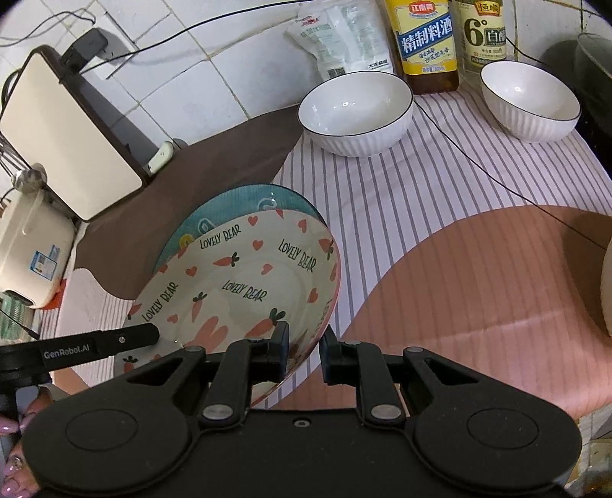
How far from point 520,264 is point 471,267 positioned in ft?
0.14

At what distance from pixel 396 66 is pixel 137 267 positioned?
448 millimetres

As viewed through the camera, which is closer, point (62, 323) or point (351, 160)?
point (351, 160)

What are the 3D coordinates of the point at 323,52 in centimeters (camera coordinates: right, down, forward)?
(2.7, -25.8, 27.5)

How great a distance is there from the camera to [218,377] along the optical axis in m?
0.07

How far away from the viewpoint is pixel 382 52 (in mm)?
268

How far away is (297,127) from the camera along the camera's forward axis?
34.7 cm

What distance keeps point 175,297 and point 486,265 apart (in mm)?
252

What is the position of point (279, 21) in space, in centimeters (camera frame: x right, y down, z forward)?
(-2.9, -31.2, 26.5)

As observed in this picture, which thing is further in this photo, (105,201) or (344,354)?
(105,201)

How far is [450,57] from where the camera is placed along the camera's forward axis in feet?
0.77

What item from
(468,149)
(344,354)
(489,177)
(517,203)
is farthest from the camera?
(468,149)

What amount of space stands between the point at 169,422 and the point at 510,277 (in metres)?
0.23

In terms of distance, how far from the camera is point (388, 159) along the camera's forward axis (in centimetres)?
26.6

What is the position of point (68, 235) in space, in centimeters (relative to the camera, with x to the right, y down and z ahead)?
(-57.9, -6.7, 52.0)

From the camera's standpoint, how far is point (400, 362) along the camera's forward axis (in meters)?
0.09

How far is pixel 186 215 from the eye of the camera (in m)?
0.35

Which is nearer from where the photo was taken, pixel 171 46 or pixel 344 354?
pixel 344 354

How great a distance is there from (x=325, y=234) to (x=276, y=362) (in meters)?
0.10

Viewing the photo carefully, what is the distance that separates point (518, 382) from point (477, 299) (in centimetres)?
7.1

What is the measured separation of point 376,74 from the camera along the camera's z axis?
0.25 metres

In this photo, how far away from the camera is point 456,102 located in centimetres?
26.4

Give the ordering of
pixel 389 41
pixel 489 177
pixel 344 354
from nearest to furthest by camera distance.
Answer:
pixel 344 354 < pixel 489 177 < pixel 389 41
